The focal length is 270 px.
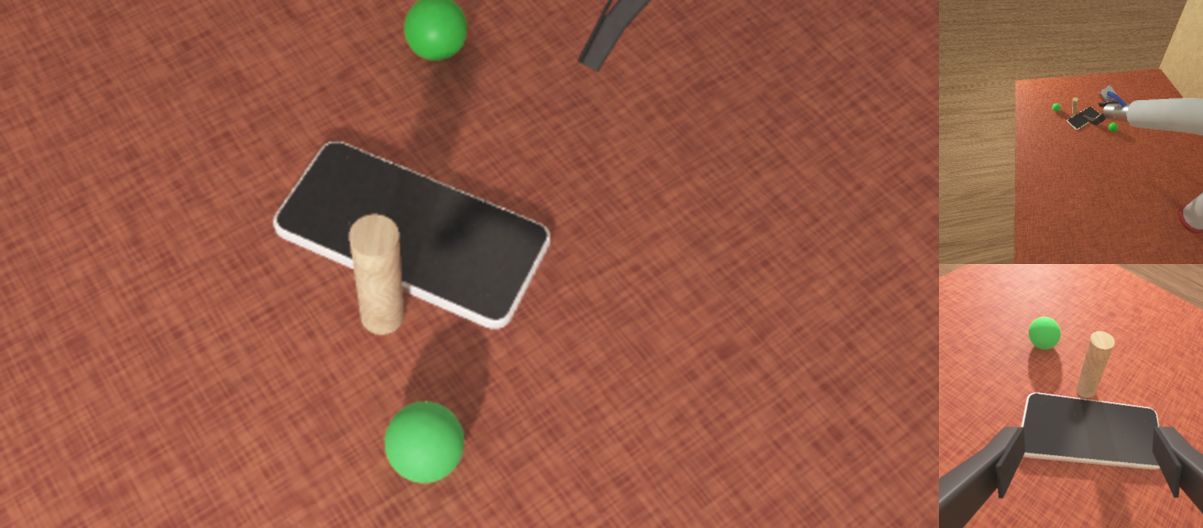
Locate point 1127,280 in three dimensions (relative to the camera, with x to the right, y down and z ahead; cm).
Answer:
(10.4, -21.1, 46.9)

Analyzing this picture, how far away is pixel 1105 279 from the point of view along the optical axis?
45.8 cm

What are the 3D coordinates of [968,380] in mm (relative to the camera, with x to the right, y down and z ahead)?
(-112, -18, 302)

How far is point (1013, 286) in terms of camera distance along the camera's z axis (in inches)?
16.00

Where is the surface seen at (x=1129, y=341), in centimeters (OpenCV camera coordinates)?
(8.5, -7.9, 37.7)

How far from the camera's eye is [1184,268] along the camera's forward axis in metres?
2.34

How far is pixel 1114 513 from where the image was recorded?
24.5cm

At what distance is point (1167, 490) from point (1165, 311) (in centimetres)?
30.0

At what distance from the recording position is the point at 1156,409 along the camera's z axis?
31.6 centimetres

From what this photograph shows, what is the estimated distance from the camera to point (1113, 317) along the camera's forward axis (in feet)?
1.32

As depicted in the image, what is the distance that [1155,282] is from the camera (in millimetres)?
2117

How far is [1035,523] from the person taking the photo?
0.23 metres

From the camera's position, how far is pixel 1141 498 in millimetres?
255
